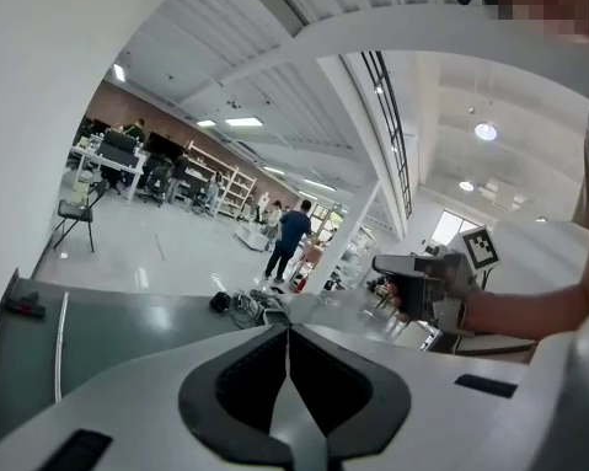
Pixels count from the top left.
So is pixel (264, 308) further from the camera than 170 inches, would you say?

no

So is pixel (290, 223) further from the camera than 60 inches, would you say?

yes

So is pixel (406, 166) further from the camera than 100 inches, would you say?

yes

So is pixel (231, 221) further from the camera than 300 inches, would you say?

no

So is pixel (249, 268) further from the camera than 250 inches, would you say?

no

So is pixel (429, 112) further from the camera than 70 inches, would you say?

yes

